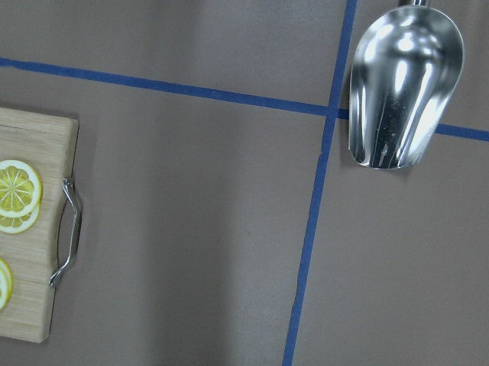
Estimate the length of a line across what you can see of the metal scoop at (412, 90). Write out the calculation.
True size: about 9.3 cm
Endpoints: (352, 64), (446, 105)
Size in the image = sqrt((446 - 352)^2 + (105 - 64)^2) = 103 px
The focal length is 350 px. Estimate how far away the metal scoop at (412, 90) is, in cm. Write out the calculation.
Depth = focal length * true size / size in the image = 350 * 9.3 / 103 = 31.6 cm
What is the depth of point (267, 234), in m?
0.369
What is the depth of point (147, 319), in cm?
38.0
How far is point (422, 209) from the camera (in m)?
0.358
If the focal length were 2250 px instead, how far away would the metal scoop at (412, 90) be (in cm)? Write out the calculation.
Depth = focal length * true size / size in the image = 2250 * 9.3 / 103 = 203.2 cm
